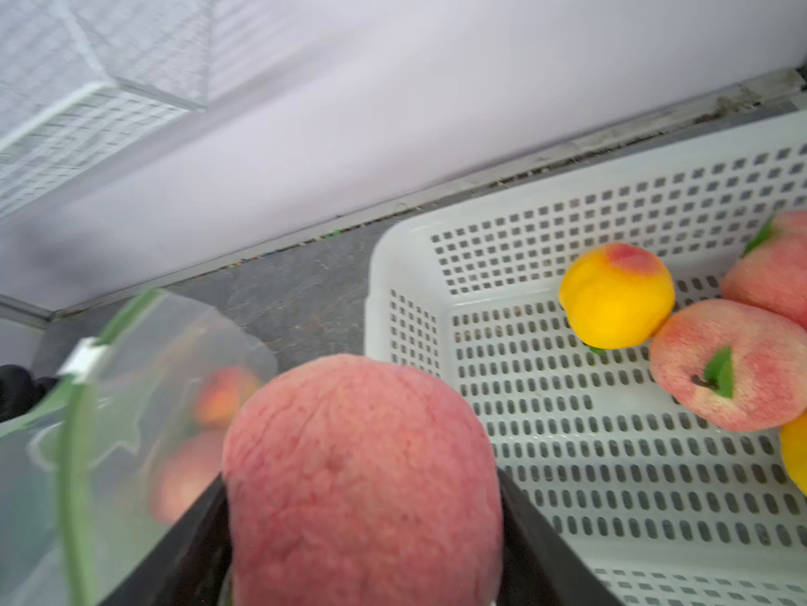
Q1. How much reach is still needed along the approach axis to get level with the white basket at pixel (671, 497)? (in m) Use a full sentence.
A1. The forward offset of the white basket at pixel (671, 497) from the gripper's fingertips along the gripper's pointing direction is 0.099 m.

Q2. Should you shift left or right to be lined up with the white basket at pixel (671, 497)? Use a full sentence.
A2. The white basket at pixel (671, 497) is positioned to the gripper's right.

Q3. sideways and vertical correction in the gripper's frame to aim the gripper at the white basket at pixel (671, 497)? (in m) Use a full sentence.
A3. The sideways and vertical offset from the gripper's axis to the white basket at pixel (671, 497) is 0.212 m right and 0.140 m down.

